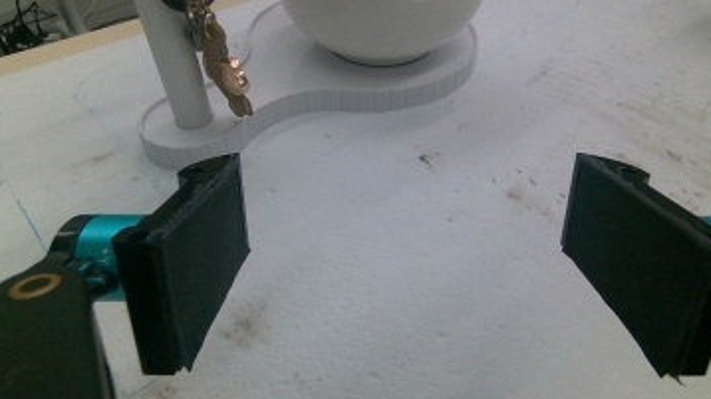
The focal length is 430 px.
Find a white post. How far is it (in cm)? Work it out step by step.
Location: (163, 20)
Edges: (148, 35), (183, 22)
Span in pixels = √((183 − 148)² + (35 − 22)²) = 37 px
Real span ≈ 1.8 cm
Depth = focal length × real span / span in pixels = 430 × 1.8 / 37 = 20.9 cm
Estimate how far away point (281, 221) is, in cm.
20.6
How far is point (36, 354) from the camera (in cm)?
5.0
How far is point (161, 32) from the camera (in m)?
0.201
